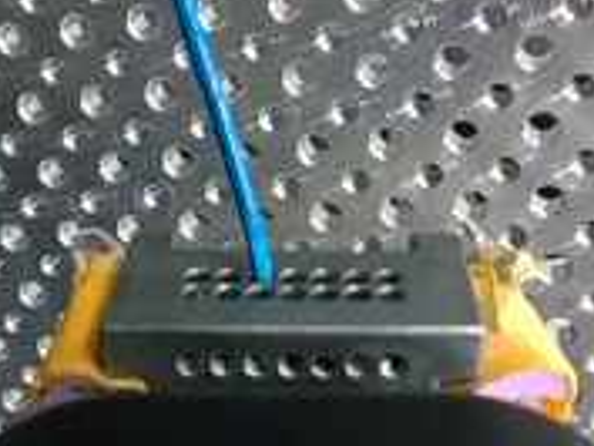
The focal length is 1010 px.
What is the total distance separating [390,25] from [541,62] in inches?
1.53

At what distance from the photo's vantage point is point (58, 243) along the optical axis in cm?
31.1

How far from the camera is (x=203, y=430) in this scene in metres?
0.084

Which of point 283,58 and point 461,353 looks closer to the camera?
point 461,353

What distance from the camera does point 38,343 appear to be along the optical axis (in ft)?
1.081

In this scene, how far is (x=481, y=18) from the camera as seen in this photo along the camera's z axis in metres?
0.252

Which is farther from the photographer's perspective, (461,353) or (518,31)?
(518,31)

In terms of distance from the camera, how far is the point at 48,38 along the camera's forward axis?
0.928 feet

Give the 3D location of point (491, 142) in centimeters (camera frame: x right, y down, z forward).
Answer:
(5.1, -2.1, 26.4)

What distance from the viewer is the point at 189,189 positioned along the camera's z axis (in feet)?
0.954

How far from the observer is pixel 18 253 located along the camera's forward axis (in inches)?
12.45

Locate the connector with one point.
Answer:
[286, 296]

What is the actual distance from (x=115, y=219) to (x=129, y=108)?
3.6 centimetres

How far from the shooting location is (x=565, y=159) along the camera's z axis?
0.857 ft

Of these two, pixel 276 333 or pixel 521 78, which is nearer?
pixel 276 333

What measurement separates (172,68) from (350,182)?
0.191ft

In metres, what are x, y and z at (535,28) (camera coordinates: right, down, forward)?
(0.058, -0.048, 0.249)

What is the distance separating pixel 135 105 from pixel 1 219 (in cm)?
6.2
